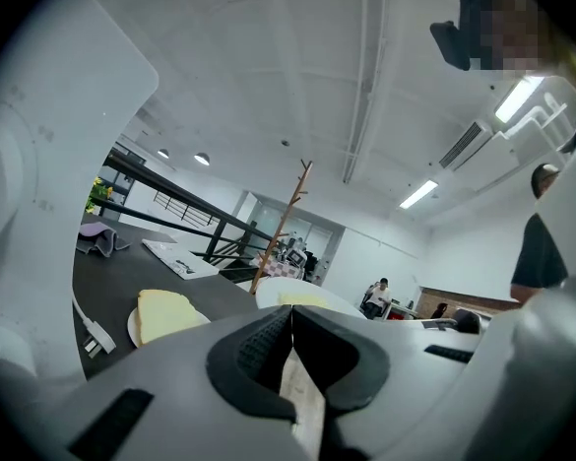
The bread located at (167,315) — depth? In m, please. That's 0.181 meters.
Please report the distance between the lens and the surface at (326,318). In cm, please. Its depth is about 8.1 centimeters.
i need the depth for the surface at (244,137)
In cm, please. Depth: 387.9 centimeters.
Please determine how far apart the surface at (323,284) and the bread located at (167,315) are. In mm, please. Straight line: 3946 millimeters.
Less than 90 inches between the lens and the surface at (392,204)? No.
